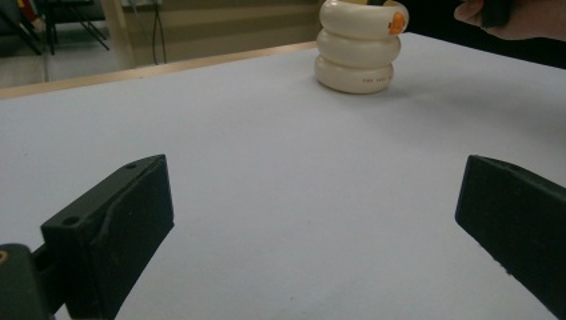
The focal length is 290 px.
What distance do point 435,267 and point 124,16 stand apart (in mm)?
1550

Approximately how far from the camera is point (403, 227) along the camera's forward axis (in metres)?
0.188

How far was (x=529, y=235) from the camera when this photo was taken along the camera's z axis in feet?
0.239

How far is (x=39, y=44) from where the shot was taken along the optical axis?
2.738 metres

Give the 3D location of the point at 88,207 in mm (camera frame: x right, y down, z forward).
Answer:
(-42, 10, 62)

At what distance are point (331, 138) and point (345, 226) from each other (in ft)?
0.356

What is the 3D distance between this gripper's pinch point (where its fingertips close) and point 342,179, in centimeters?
12.0

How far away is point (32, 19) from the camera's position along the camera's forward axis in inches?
111.73

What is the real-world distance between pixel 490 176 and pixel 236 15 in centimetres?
162.5

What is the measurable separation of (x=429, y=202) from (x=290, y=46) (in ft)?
1.586

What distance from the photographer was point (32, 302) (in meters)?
0.043

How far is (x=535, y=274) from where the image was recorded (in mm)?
71

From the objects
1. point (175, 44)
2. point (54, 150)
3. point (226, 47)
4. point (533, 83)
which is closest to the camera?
point (54, 150)

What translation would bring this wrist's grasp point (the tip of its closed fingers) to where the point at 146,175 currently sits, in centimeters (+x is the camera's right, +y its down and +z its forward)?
(-4.7, 0.2, -3.3)

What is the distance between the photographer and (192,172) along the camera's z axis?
222 mm

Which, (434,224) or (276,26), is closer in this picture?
(434,224)

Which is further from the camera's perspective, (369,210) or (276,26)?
(276,26)

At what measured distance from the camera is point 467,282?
15.8cm

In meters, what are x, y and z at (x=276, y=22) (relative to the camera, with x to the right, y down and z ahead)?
(-0.035, -0.769, 1.602)

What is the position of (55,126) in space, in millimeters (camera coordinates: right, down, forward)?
(-210, -32, 265)

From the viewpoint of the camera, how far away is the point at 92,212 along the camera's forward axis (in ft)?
0.199

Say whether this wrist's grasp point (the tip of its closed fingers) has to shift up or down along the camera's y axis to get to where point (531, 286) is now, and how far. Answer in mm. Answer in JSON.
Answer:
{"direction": "down", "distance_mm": 30}

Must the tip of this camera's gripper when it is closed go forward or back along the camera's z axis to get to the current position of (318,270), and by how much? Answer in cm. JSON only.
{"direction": "forward", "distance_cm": 4.8}

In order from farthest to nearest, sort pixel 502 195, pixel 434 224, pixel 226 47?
pixel 226 47 > pixel 434 224 > pixel 502 195

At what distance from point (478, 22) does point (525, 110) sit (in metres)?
0.123

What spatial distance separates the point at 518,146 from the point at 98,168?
375 mm

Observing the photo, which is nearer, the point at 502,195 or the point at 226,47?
the point at 502,195
